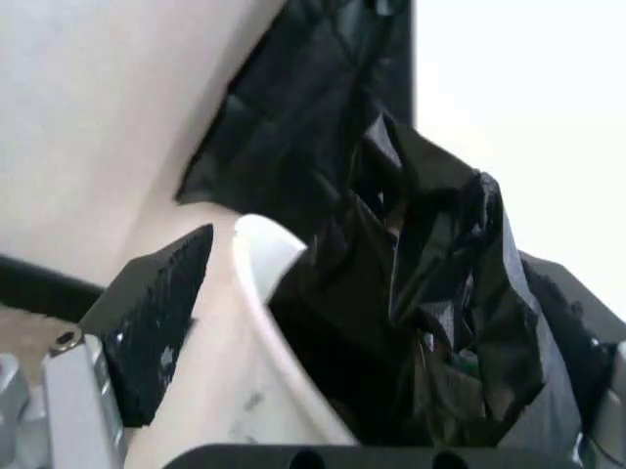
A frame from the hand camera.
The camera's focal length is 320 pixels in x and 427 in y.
distance camera to the spot at pixel (234, 281):
237 mm
depth reading for the spot at pixel (229, 154):
382 mm
the spot at pixel (269, 146) distance to camera:
432 mm
